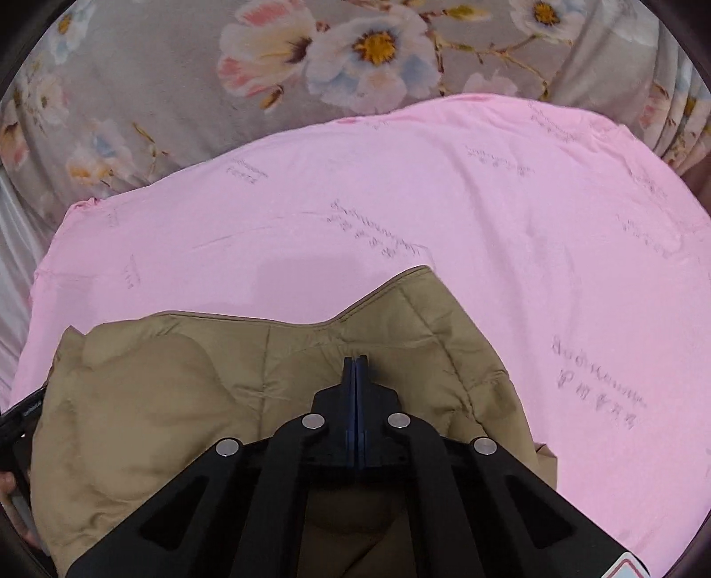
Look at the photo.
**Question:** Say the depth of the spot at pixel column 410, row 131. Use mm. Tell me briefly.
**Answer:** Depth: 340mm.

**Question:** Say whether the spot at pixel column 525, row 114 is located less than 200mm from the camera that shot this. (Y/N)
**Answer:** N

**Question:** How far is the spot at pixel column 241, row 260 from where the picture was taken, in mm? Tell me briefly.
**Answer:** Roughly 242mm from the viewpoint.

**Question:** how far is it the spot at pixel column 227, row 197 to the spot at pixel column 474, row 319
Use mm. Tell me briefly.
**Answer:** About 322mm.

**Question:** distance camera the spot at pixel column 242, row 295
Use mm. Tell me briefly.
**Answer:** It's 215mm away.

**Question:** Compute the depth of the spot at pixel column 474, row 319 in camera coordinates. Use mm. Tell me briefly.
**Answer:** It's roughly 158mm from the lens.

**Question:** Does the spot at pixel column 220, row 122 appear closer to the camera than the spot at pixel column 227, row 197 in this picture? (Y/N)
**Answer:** N

